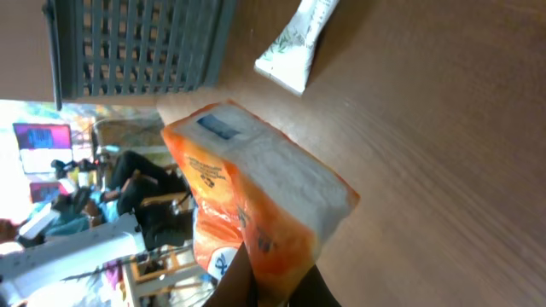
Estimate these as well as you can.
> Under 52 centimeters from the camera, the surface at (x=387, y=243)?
Yes.
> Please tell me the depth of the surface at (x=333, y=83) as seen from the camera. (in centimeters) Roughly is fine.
35 centimeters.
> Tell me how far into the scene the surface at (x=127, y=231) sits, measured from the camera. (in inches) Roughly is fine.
19 inches.
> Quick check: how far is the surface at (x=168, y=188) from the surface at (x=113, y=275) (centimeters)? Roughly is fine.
59 centimeters.
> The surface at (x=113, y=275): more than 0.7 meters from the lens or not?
Yes.
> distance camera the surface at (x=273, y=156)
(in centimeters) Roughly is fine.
9 centimeters.
